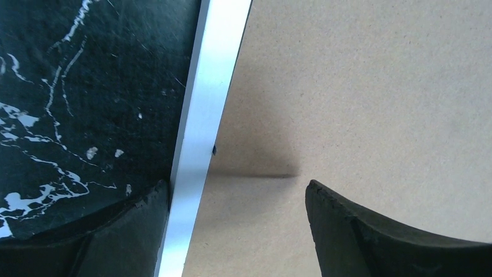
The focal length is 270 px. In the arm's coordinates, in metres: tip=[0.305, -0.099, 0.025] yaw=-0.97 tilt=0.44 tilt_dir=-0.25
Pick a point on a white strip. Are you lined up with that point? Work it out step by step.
White strip: pixel (223, 15)
Going straight down, the gripper lands at: (236, 181)
Gap right in the image ≈ -0.003 m
Gap up in the image ≈ 0.084 m
Image right, in the arm's axes = (cos(yaw), sin(yaw)) = (cos(-0.97), sin(-0.97)) = (0.565, -0.825)
Image up, in the arm's axes = (-sin(yaw), cos(yaw)) = (0.825, 0.565)
Move = gap right · image right + gap up · image up = -0.003 · (0.565, -0.825) + 0.084 · (0.825, 0.565) = (0.068, 0.050) m
Target = tip + move = (0.305, -0.099) + (0.068, 0.050) = (0.373, -0.049) m
Distance to move = √(0.068² + 0.050²) = 0.084 m
Lined up (within 0.02 m)? 0.084 ≥ 0.02, so no
